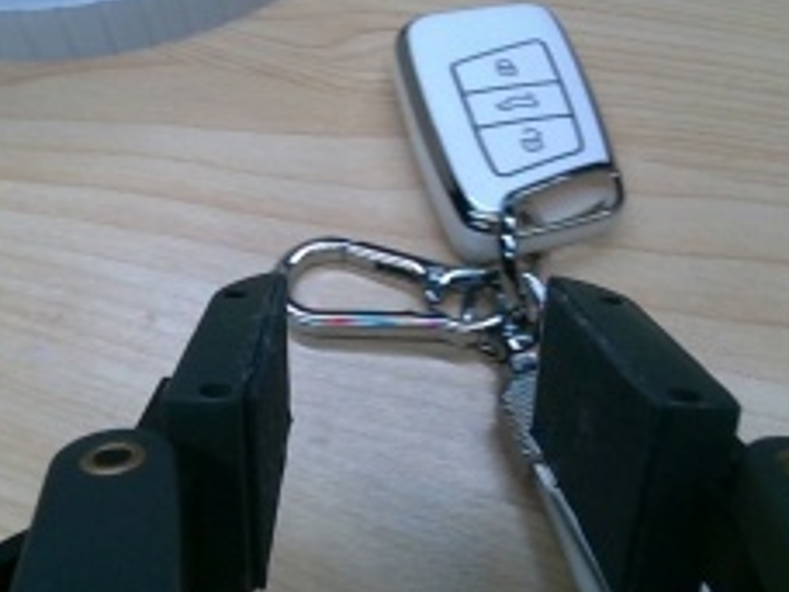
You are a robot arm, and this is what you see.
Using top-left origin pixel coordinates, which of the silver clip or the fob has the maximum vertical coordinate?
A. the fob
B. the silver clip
B. the silver clip

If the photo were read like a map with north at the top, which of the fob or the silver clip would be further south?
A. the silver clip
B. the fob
A. the silver clip

